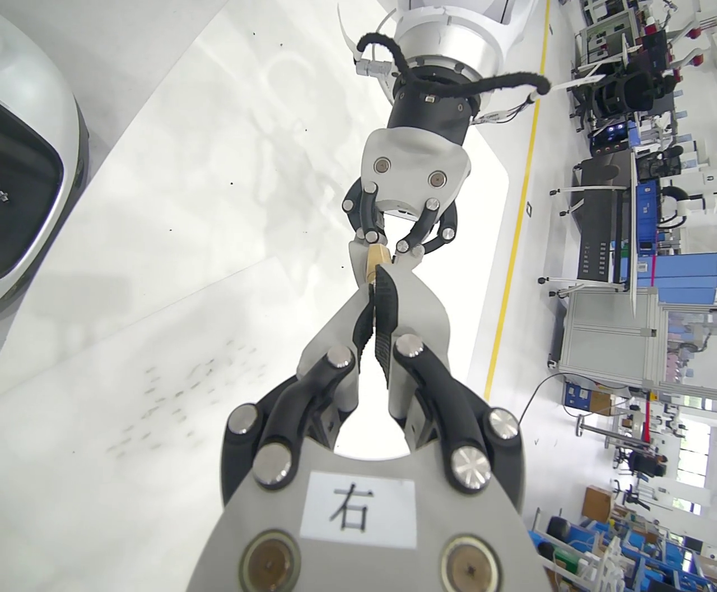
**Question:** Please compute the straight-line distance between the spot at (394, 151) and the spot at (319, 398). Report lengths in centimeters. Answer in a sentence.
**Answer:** The spot at (394, 151) and the spot at (319, 398) are 16.7 cm apart.

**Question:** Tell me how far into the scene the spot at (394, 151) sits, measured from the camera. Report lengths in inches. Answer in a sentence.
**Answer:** The spot at (394, 151) appears at a camera distance of 7.2 in.

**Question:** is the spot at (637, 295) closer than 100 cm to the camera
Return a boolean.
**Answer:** False

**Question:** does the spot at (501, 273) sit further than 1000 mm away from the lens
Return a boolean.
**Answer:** True

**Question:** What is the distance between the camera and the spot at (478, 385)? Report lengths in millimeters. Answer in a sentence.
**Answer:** The estimated depth of the spot at (478, 385) from the camera is 1901 mm.

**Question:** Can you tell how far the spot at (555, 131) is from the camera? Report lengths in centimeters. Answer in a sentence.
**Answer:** The distance between the lens and the spot at (555, 131) is 306.1 cm.

